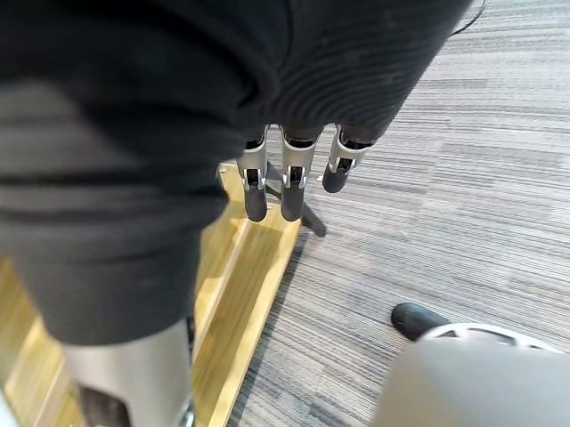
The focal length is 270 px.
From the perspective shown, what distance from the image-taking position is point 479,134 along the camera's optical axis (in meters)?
0.553

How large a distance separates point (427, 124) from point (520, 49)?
24.3 cm

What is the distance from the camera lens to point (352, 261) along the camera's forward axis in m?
0.593

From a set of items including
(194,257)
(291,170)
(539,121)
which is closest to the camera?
(194,257)

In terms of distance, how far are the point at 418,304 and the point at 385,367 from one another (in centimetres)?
13.5

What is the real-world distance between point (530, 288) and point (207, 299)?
531mm

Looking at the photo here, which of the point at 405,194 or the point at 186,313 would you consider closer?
the point at 186,313

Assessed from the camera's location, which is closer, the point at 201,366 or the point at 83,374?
the point at 83,374

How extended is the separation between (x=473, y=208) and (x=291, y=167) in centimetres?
53.5

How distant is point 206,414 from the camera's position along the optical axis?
1.729 feet

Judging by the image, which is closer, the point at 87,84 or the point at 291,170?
the point at 87,84

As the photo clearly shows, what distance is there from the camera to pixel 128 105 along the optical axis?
0.039m

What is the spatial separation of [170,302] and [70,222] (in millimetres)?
25

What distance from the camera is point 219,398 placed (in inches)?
20.71

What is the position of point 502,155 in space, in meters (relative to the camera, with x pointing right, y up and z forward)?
(0.440, 0.134, 0.523)

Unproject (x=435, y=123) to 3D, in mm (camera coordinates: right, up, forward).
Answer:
(354, 226, 601)

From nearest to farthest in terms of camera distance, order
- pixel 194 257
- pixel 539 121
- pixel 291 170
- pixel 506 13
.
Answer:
pixel 194 257, pixel 291 170, pixel 539 121, pixel 506 13

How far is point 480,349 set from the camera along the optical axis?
5.68 inches

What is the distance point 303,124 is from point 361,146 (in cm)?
5.6

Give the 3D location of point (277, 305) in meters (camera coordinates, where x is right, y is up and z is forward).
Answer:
(-0.002, -0.197, 0.641)

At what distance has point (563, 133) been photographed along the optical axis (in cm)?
48.6

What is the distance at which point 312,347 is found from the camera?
577mm

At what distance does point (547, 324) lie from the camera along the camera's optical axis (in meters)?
0.420
